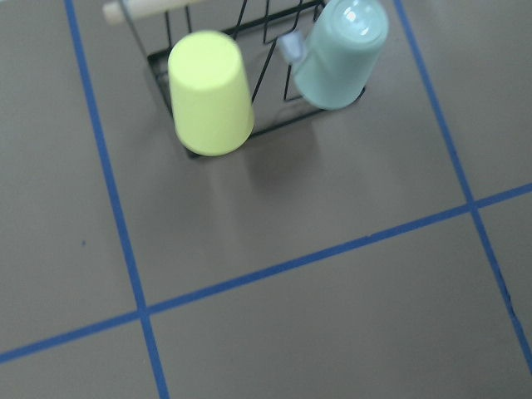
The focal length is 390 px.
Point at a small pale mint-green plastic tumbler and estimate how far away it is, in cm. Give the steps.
Position in the image: (344, 43)
Edge pixels: (309, 35), (373, 66)
Size in pixels = √((373 − 309)² + (66 − 35)²) = 71 px
Actual size ≈ 6.2 cm
Distance = focal length × actual size ÷ size in pixels = 390 × 6.2 ÷ 71 = 34.1 cm
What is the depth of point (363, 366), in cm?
43.4
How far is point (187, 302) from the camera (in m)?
0.430
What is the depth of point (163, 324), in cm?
42.5
